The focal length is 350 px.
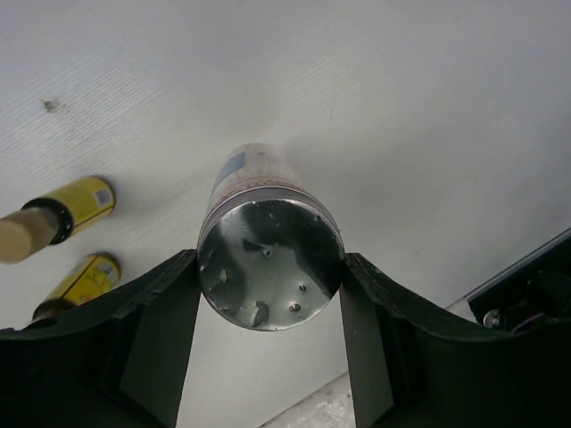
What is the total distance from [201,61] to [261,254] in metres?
0.275

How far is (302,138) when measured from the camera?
369 millimetres

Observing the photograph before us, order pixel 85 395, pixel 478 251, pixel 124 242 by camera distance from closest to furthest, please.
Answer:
pixel 85 395 → pixel 124 242 → pixel 478 251

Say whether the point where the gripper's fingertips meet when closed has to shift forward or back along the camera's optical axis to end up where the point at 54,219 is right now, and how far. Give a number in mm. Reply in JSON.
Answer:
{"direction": "forward", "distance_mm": 89}

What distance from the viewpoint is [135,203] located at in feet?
1.170

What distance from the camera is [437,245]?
0.428 m

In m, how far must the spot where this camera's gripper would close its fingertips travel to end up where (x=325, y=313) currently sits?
0.298

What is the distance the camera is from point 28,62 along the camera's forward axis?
1.021 ft

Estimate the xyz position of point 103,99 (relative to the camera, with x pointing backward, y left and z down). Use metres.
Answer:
(-0.329, 0.169, -0.114)

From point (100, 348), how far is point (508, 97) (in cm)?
47.4

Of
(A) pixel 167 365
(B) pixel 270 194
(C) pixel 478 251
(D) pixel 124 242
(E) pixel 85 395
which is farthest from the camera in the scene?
(C) pixel 478 251

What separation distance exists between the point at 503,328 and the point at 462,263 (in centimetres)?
10.5

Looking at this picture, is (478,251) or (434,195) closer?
(434,195)

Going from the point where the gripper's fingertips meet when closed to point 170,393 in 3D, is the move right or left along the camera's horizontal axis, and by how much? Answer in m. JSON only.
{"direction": "left", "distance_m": 0.029}

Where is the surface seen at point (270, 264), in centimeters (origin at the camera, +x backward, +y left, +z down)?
(-12.8, 0.4, 1.6)

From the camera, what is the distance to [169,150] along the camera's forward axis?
13.77 inches

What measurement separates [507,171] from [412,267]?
0.534 feet

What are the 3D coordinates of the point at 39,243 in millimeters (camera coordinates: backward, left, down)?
(-217, 152, 15)

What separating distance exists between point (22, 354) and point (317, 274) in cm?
10.0

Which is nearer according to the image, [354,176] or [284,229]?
[284,229]

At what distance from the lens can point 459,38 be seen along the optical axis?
1.219 ft

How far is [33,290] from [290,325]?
34.4 centimetres

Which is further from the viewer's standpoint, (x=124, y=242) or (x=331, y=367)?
(x=331, y=367)

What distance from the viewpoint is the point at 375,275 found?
4.47 inches

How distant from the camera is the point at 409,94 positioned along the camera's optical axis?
377 millimetres

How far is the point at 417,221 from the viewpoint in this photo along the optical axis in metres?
0.415

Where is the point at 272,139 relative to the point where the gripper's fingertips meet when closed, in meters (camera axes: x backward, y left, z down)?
(-0.215, 0.004, -0.101)
